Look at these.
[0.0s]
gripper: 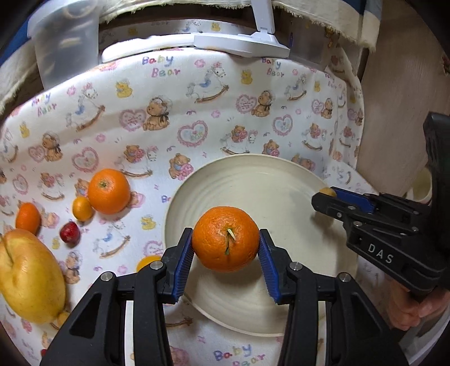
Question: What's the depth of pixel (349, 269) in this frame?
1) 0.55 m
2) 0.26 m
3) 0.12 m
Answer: 3

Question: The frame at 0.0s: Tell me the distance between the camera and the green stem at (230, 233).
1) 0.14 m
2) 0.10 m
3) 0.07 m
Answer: 2

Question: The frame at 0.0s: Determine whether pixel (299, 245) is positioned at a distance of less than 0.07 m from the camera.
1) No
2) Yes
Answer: 1

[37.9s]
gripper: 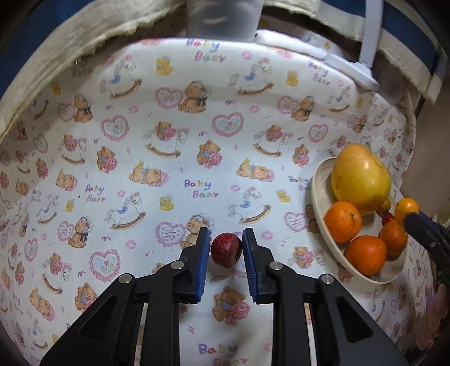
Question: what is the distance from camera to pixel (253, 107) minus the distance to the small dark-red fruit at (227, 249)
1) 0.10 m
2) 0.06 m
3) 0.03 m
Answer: 2

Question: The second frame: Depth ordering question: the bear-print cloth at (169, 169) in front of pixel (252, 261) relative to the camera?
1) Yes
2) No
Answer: 2

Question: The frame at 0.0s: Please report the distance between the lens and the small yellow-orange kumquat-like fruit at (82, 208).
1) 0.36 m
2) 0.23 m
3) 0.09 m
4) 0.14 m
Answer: 4

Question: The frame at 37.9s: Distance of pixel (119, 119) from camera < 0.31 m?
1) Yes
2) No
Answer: 1

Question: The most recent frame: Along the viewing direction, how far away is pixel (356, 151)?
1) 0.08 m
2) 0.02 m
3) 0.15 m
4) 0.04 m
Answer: 3

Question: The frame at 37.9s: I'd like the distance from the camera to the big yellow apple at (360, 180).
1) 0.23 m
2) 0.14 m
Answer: 2

